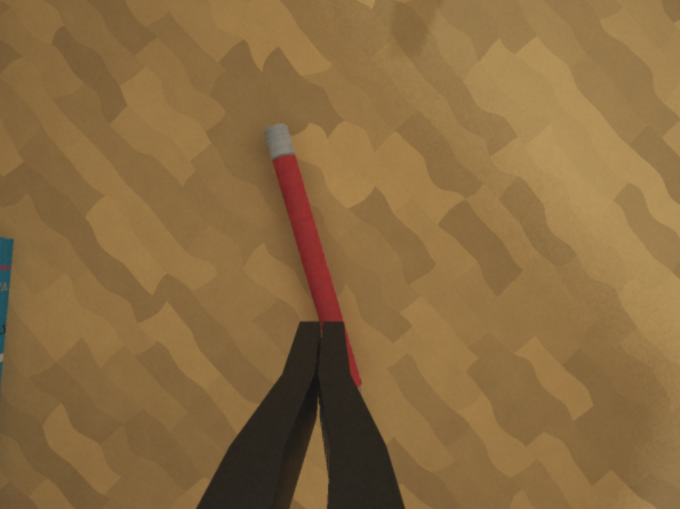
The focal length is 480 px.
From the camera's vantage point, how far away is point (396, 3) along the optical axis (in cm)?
22.0

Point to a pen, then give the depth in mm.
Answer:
(305,232), 212 mm

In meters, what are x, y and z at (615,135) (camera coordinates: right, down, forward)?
(0.129, -0.056, 0.223)

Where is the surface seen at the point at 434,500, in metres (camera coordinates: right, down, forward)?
(0.045, 0.117, 0.227)

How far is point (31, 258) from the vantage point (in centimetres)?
22.3

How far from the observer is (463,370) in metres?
0.226

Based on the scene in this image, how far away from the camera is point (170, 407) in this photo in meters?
0.225

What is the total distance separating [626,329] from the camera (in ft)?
0.739

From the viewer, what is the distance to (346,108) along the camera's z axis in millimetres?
222

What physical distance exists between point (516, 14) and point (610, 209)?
0.101m

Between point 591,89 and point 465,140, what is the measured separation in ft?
0.209

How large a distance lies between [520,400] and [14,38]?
0.941ft

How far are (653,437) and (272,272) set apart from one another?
0.197m

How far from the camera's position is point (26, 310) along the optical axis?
8.80 inches

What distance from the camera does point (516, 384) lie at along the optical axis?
22.6cm
